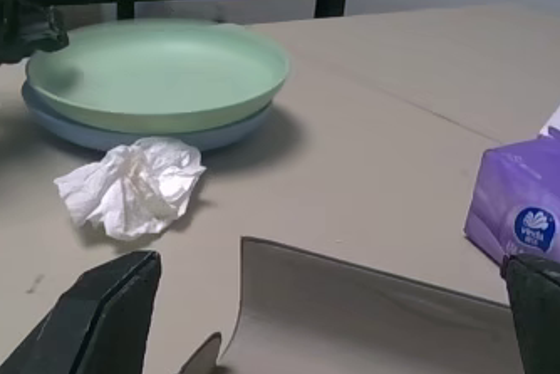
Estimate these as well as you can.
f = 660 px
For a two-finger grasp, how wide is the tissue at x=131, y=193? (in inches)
Just about 2.1 in.

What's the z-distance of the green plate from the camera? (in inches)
Approximately 22.3 in.

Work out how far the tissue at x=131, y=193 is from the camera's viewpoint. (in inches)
Its depth is about 14.5 in.

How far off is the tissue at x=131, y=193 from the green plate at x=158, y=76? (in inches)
About 8.9 in.

